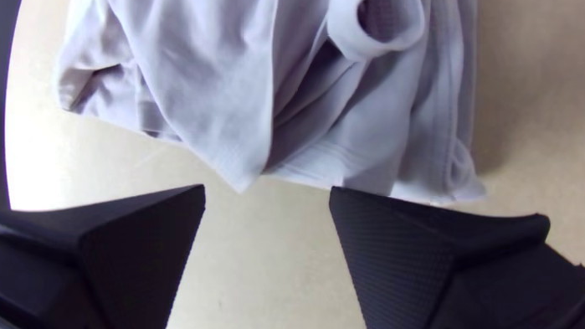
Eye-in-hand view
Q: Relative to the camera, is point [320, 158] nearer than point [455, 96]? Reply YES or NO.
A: NO
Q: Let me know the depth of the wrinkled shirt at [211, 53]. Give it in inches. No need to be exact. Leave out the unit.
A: 5
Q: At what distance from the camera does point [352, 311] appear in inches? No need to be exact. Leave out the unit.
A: 7
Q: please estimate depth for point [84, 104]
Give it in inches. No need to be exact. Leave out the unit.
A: 8
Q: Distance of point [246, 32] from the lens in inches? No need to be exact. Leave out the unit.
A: 4
